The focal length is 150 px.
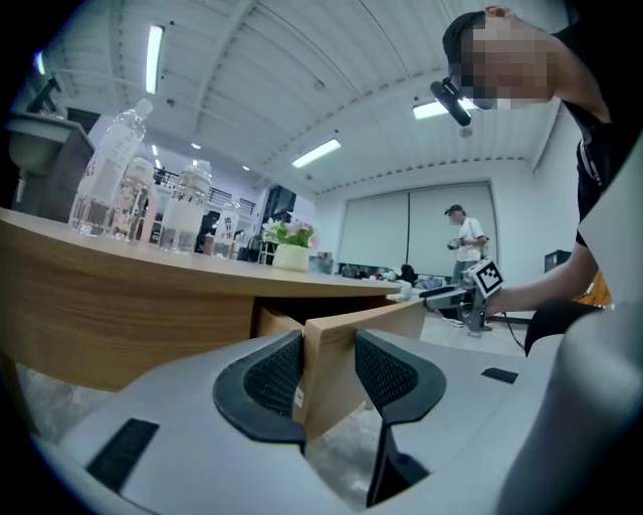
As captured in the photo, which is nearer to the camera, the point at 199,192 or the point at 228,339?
the point at 228,339

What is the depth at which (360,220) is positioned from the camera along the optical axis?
3874 mm

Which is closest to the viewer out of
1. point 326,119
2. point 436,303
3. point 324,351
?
point 324,351

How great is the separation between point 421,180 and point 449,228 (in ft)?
3.82

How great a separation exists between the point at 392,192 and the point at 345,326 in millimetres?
4016

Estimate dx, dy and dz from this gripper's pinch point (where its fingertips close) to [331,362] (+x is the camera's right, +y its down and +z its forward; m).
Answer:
(-0.005, 0.011, -0.028)

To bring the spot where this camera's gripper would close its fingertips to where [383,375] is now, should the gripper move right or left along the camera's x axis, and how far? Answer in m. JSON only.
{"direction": "right", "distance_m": 0.021}

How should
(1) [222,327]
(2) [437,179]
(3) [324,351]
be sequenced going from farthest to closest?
1. (2) [437,179]
2. (1) [222,327]
3. (3) [324,351]

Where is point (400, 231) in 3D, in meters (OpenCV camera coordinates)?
(1.664, -0.550, 3.172)

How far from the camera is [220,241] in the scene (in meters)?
0.42

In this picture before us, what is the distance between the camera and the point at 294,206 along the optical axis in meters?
5.52

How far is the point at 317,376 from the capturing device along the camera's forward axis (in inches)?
3.02

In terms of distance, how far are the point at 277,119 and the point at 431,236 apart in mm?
3669

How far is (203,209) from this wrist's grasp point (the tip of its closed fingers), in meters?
0.33

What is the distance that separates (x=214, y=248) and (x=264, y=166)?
3952 mm

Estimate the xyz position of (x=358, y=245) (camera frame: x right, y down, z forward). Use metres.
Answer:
(0.825, -0.269, 3.805)

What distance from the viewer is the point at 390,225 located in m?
3.34

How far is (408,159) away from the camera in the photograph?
2.56 m

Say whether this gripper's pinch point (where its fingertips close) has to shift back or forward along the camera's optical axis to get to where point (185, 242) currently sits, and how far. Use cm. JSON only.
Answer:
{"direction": "forward", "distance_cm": 11.2}

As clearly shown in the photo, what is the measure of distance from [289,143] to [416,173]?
2.76 meters

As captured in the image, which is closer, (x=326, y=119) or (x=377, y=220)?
(x=326, y=119)

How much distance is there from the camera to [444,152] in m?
2.07

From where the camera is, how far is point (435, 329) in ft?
4.49

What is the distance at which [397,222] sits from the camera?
3238mm

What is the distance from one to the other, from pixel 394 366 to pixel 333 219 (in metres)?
4.33

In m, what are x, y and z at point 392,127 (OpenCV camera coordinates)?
(1.087, -2.114, 1.921)

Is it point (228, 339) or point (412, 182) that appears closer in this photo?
point (228, 339)
